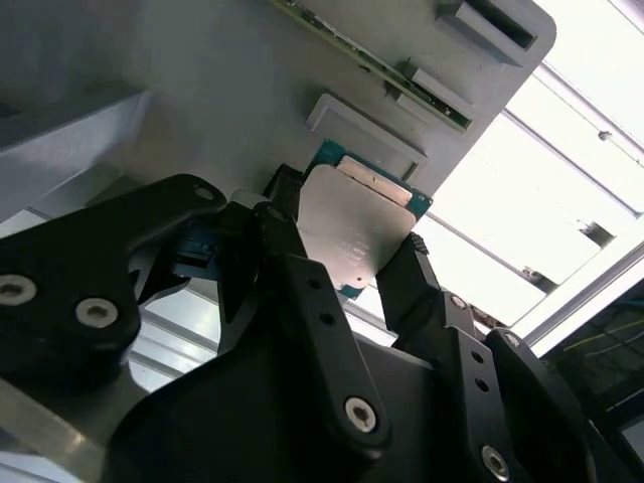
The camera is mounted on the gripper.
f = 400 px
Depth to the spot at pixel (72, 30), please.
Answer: 0.171 m from the camera.
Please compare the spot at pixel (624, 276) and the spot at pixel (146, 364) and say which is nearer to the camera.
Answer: The spot at pixel (624, 276) sits closer.
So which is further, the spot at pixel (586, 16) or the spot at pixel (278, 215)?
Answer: The spot at pixel (586, 16) lies farther out.
